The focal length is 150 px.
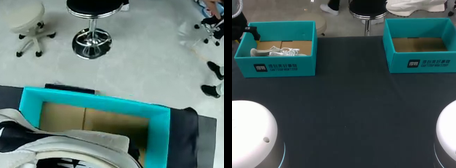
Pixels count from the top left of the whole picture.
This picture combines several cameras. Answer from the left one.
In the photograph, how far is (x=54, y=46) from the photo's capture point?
4.600ft

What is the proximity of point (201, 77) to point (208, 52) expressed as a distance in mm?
447

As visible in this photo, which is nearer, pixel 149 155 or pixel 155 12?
pixel 149 155

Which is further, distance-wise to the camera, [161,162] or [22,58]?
[22,58]

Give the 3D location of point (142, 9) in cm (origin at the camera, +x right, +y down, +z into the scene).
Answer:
(31.8, -94.3, 172.7)

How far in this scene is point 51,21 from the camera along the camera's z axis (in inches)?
59.24

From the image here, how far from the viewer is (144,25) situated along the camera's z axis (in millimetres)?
1634

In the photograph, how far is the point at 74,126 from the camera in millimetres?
445

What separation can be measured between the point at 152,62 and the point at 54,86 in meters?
0.931

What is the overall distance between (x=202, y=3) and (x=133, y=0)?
1216mm

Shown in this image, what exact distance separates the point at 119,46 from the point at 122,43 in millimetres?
49

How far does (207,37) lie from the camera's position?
1728mm

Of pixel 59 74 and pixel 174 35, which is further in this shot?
pixel 174 35

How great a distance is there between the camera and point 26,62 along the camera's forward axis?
1317 millimetres

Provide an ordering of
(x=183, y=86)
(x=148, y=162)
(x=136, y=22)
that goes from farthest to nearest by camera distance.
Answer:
(x=136, y=22) > (x=183, y=86) > (x=148, y=162)

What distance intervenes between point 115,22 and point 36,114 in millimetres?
1424

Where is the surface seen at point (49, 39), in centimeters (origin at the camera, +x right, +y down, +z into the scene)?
(-63.2, -47.5, 142.4)

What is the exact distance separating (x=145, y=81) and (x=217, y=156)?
113.8cm

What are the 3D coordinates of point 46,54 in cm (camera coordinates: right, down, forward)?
(-63.3, -31.5, 136.7)

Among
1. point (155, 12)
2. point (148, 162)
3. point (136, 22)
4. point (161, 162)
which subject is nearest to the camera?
point (161, 162)

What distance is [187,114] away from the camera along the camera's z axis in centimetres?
51.2

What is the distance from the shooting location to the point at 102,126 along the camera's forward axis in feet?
1.492

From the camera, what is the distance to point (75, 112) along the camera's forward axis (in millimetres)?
459
